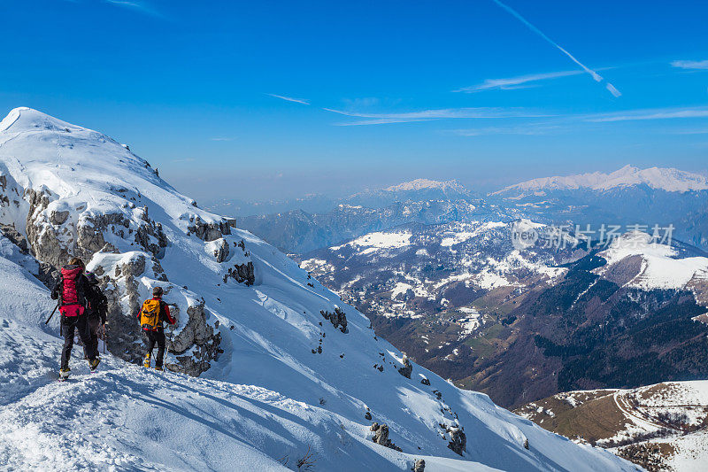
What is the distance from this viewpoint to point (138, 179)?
56969 mm

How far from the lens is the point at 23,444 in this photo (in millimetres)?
8680

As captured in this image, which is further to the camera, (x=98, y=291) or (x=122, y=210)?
(x=122, y=210)

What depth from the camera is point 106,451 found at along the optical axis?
9.19m

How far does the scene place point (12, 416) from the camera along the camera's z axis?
962 centimetres

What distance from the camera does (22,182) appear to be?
3928 centimetres

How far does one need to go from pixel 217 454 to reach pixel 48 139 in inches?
2464

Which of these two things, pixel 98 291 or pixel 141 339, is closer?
pixel 98 291

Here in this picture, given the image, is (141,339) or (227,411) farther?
(141,339)

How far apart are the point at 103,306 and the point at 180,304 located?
1555 centimetres

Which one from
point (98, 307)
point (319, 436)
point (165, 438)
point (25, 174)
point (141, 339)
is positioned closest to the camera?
point (165, 438)

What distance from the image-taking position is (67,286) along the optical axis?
12320mm

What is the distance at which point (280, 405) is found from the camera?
17.5 meters

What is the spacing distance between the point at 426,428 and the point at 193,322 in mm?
31720

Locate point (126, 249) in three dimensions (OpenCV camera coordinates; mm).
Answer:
(-24011, 1399, 35812)

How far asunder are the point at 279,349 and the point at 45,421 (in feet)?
101

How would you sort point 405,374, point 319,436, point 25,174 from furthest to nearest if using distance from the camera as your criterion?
point 405,374, point 25,174, point 319,436

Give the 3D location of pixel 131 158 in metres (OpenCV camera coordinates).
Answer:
(-44.98, -15.74, 68.69)

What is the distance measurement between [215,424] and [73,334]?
6.08 metres

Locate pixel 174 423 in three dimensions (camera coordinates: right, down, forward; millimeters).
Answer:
(-6129, 6417, 11625)

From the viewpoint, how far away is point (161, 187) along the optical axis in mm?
64500

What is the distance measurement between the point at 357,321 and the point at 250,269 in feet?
101

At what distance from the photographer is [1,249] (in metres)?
25.5
